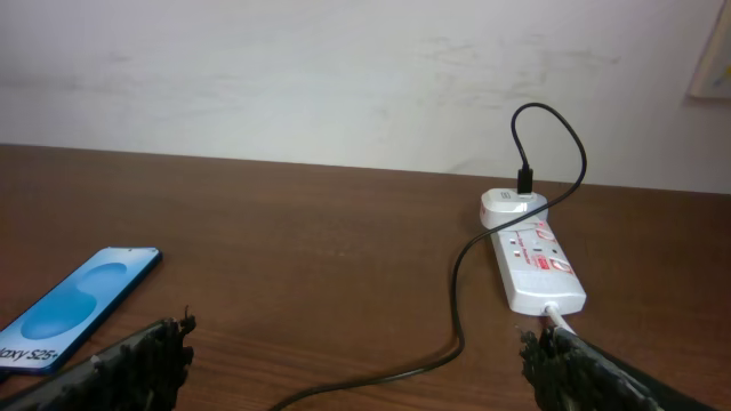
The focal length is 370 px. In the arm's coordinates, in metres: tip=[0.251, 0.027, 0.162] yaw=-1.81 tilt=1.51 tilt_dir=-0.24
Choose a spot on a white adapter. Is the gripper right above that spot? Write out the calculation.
White adapter: pixel (541, 283)
Spot straight below the gripper: below the picture
Error right in the picture ≈ 0.162 m
Error up in the picture ≈ 0.200 m
Picture right, in the arm's axes = (cos(yaw), sin(yaw)) = (cos(-1.81), sin(-1.81)) = (-0.237, -0.972)
Picture up, in the arm's axes = (-sin(yaw), cos(yaw)) = (0.972, -0.237)
Move = error right · picture right + error up · picture up = 0.162 · (-0.237, -0.972) + 0.200 · (0.972, -0.237) = (0.156, -0.205) m
Target = tip + move = (0.251, 0.027) + (0.156, -0.205) = (0.407, -0.178) m
Length of the move = √(0.156² + (-0.205)²) = 0.258 m
Lined up (within 0.02 m)? 0.258 ≥ 0.02, so no
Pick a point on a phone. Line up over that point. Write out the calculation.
Phone: pixel (47, 332)
Spot straight below the gripper: below the picture
Error right in the picture ≈ -0.274 m
Error up in the picture ≈ 0.157 m
Picture right, in the arm's axes = (cos(yaw), sin(yaw)) = (cos(-1.81), sin(-1.81)) = (-0.237, -0.972)
Picture up, in the arm's axes = (-sin(yaw), cos(yaw)) = (0.972, -0.237)
Move = error right · picture right + error up · picture up = -0.274 · (-0.237, -0.972) + 0.157 · (0.972, -0.237) = (0.218, 0.229) m
Target = tip + move = (0.251, 0.027) + (0.218, 0.229) = (0.469, 0.256) m
Length of the move = √(0.218² + 0.229²) = 0.316 m
Lined up before the move (within 0.02 m)? 0.316 ≥ 0.02, so no
